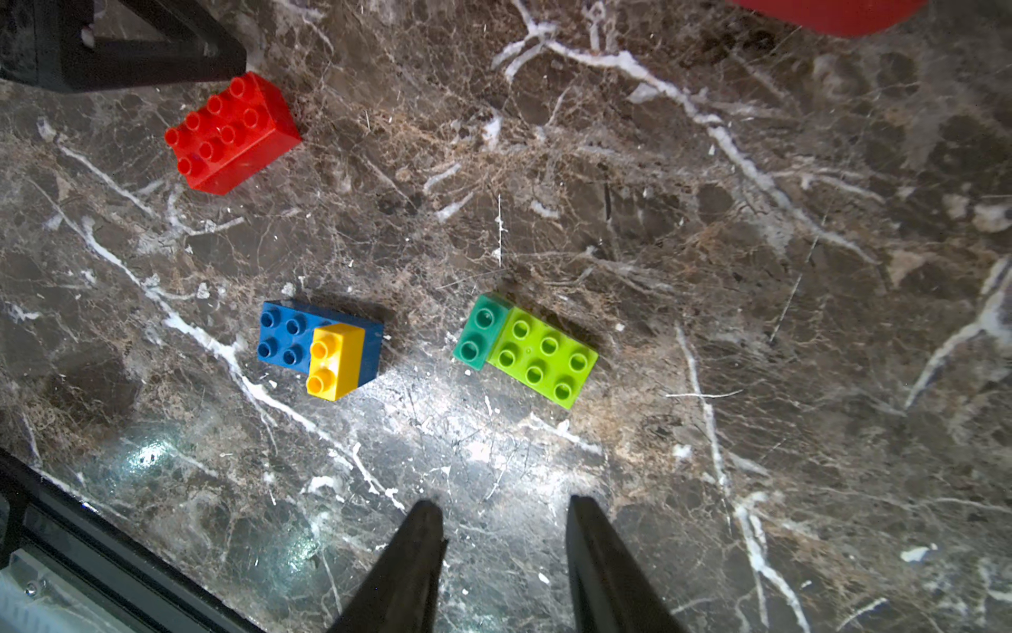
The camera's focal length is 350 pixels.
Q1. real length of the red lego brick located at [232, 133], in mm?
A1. The longest side of the red lego brick located at [232, 133] is approximately 67 mm.

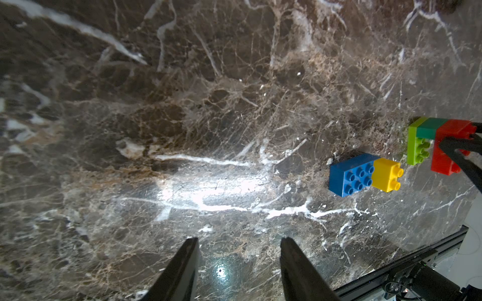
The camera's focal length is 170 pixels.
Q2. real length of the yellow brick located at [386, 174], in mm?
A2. The longest side of the yellow brick located at [386, 174] is approximately 35 mm.

